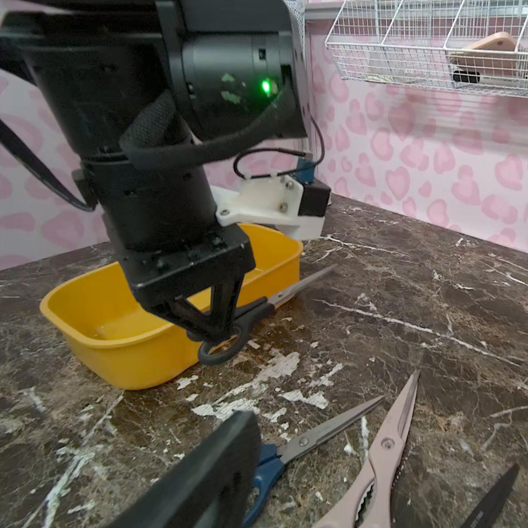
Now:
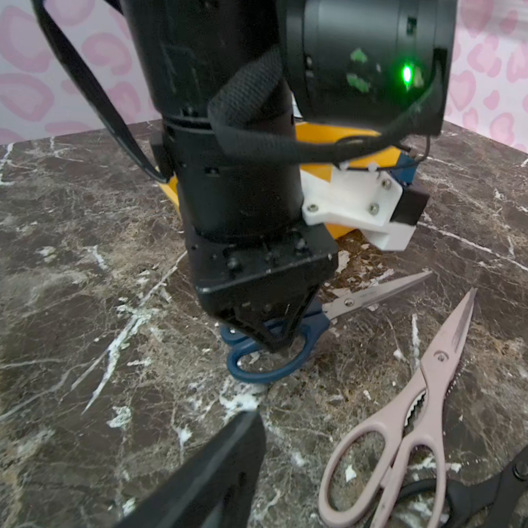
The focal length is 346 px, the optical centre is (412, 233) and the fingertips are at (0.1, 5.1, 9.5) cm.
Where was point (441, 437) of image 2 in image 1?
[389, 525]
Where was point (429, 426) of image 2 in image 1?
[377, 516]
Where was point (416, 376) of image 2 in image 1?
[365, 468]
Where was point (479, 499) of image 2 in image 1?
out of view
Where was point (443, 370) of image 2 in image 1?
[390, 457]
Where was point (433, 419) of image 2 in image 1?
[381, 509]
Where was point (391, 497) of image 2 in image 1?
out of view
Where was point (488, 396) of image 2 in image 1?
[434, 474]
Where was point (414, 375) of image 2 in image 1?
[363, 467]
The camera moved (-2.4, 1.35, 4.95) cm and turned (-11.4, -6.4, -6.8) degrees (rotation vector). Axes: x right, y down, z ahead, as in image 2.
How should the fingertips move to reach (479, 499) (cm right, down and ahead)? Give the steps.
Same point in image 1: out of view, so can't triangulate
Depth ≈ 20.0 cm
Right of the camera ≈ 3.9 cm
Down from the camera ≈ 14.4 cm
Offset = (right, down, depth) − fingertips = (3.9, 14.4, 20.0) − (0.1, 5.1, 9.5) = (3.8, 9.3, 10.5) cm
Between the fingers? no
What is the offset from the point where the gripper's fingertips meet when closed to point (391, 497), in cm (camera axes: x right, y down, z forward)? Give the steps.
Same point in image 1: out of view, so can't triangulate
Depth ≈ 18.5 cm
Right of the camera ≈ -1.1 cm
Down from the camera ≈ 13.2 cm
Offset = (right, down, depth) − fingertips = (-1.1, 13.2, 18.5) − (0.1, 5.1, 9.5) = (-1.2, 8.1, 9.0) cm
Between the fingers? no
